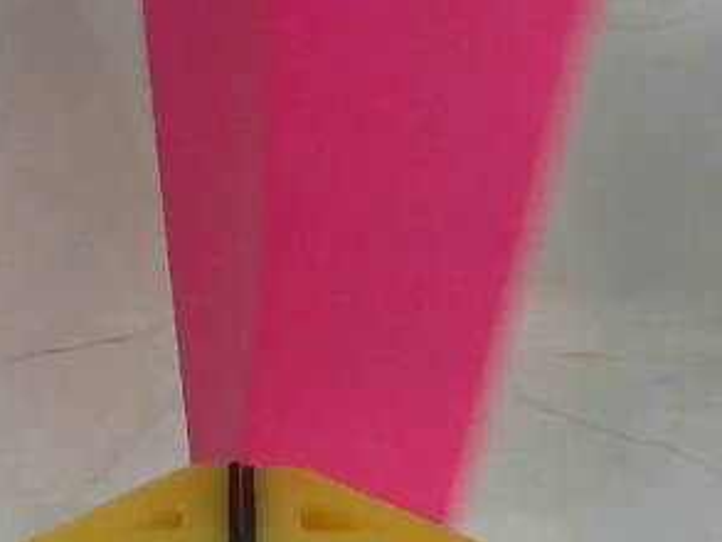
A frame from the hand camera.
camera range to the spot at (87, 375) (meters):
0.224
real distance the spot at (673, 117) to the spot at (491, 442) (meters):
0.116
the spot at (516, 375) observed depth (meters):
0.287
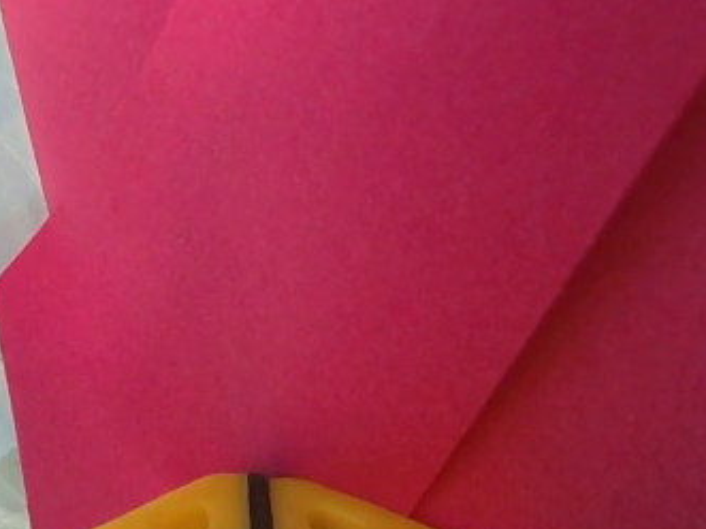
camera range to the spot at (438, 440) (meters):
0.072
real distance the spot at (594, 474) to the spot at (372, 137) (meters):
0.029
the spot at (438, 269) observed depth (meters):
0.063
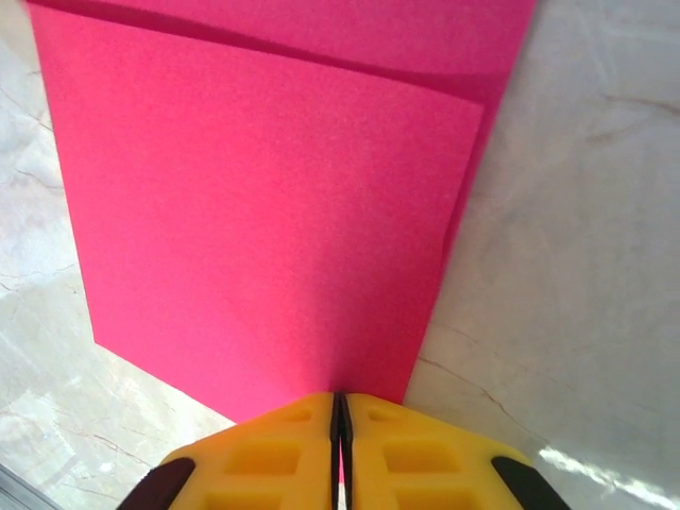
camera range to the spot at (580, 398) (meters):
0.067
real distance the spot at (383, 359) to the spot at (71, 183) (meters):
0.086
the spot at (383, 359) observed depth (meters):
0.080
